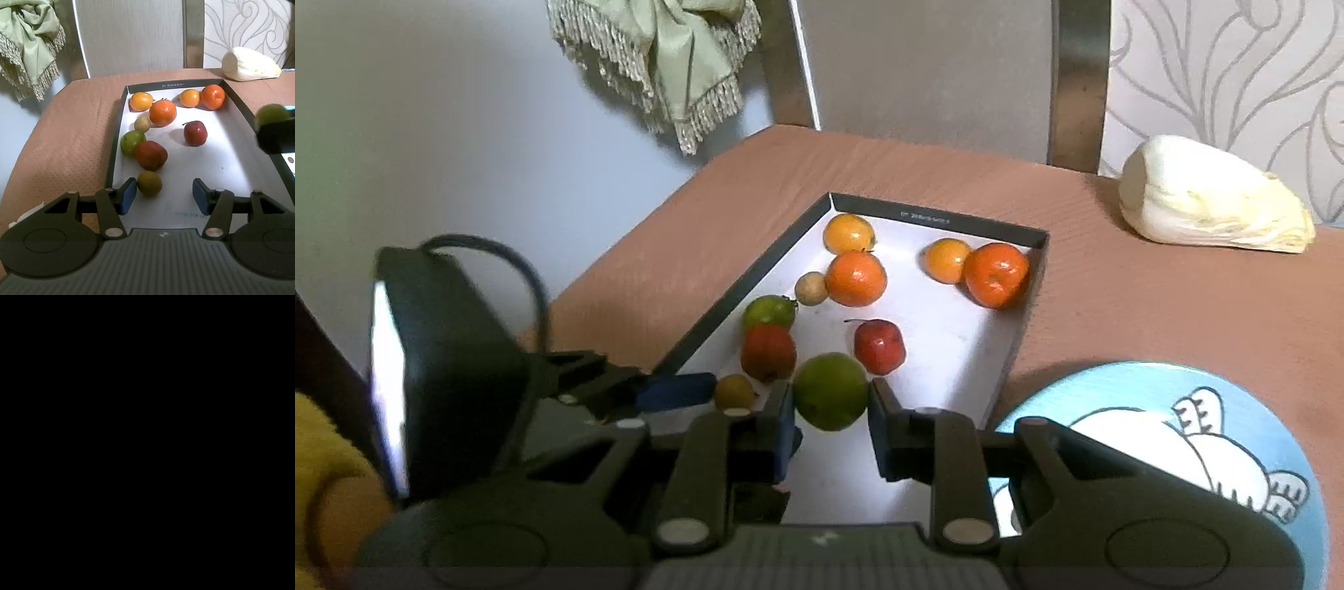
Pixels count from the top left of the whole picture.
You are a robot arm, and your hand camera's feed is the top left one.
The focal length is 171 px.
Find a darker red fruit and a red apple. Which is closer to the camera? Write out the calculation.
Darker red fruit: pixel (150, 155), depth ≈ 17.5 cm
Red apple: pixel (195, 133), depth ≈ 20.1 cm
Compare the depths: 17.5 < 20.1
Answer: darker red fruit
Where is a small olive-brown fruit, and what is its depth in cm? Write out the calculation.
Pixel: (149, 183)
Opposite edges: (139, 174), (158, 192)
Apparent span = √((158 - 139)² + (192 - 174)²) = 26 px
Physical span ≈ 2.6 cm
Depth = focal length × physical span / apparent span = 171 × 2.6 / 26 = 17.1 cm
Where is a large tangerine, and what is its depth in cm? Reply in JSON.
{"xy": [163, 112], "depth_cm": 22.6}
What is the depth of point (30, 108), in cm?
43.5
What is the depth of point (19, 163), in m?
0.207
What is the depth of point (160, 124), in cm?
23.4
